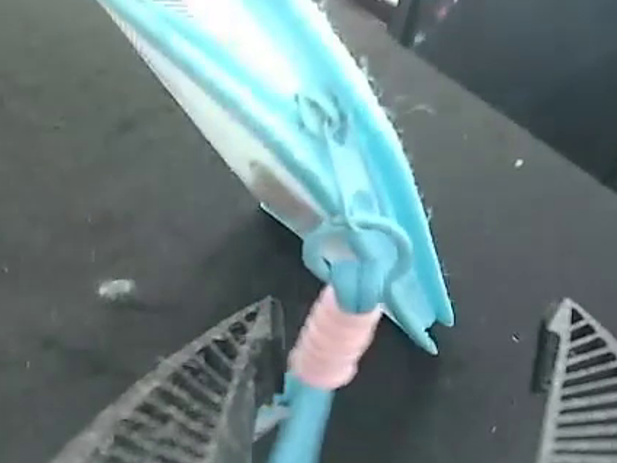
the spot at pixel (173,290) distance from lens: 0.284 meters.
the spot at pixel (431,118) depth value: 0.452 meters.
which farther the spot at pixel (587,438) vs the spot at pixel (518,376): The spot at pixel (518,376).
